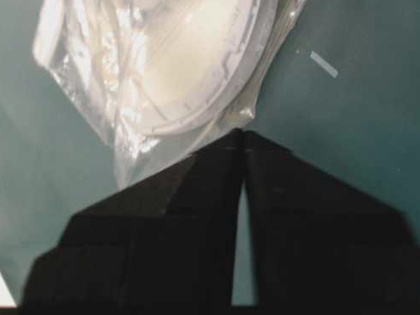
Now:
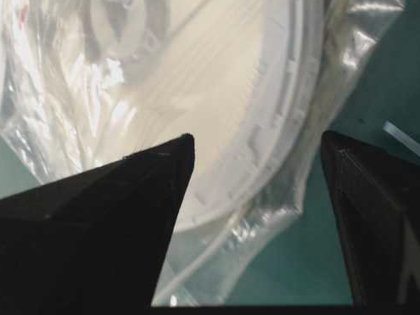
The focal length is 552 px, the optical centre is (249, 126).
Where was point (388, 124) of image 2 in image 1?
[313, 53]
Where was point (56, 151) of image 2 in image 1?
[91, 83]
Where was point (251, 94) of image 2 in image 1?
[228, 31]
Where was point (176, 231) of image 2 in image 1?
[169, 134]
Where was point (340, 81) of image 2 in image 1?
[286, 23]
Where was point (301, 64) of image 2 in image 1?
[261, 10]
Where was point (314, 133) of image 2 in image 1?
[266, 60]
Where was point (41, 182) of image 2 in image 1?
[75, 109]
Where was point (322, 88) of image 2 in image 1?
[274, 29]
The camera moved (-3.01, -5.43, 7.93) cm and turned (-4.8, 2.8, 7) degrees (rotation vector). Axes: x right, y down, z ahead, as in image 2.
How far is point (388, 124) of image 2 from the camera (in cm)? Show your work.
In image 1: (313, 53)
Lens distortion: small
Corrected for the turn = (313, 53) rotated by (4.8, -2.8, -7) degrees = (274, 0)
Parallax in y = 0 − 124 = -124 px
Pixels from centre = 0 − 126 = -126 px
Depth = (focal length × move down − pixels from centre × move ahead) / parallax = (552 × (-5.43) − (-126) × 7.93) / (-124) = (-2997.36 − (-999.18)) / (-124) = -1998.18 / (-124) = 16.1 cm
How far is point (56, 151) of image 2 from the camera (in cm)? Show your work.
In image 1: (91, 83)
Lens distortion: small
Corrected for the turn = (91, 83) rotated by (4.8, -2.8, -7) degrees = (53, 57)
Parallax in y = 57 − 151 = -94 px
Pixels from centre = 57 − 126 = -69 px
Depth = (focal length × move down − pixels from centre × move ahead) / parallax = (552 × (-5.43) − (-69) × 7.93) / (-94) = (-2997.36 − (-547.17)) / (-94) = -2450.19 / (-94) = 26.1 cm
